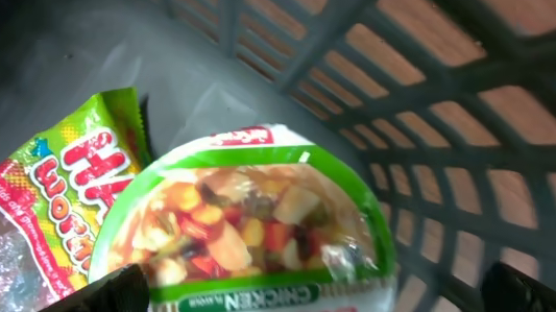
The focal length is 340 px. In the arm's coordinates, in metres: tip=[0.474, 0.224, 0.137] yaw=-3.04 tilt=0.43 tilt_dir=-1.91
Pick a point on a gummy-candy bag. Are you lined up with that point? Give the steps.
Gummy-candy bag: at (77, 184)
Spot straight below the gripper: (310, 274)
Error right in the picture: about -0.098 m
Error up in the picture: about 0.017 m
Picture right, in the arm's axes = (cos(yaw), sin(yaw)) = (cos(-3.04), sin(-3.04)) = (-0.995, -0.101)
Picture up, in the arm's axes = (-sin(yaw), cos(yaw)) = (0.101, -0.995)
Move = error right * picture right + error up * picture up = -0.098 * (-0.995, -0.101) + 0.017 * (0.101, -0.995) = (0.099, -0.007) m
Goal = tip + move = (0.474, 0.224) + (0.099, -0.007) = (0.573, 0.217) m
Length of the move = sqrt(0.099^2 + (-0.007)^2) = 0.099 m
Lined up (within 0.02 m)? 0.099 >= 0.02, so no
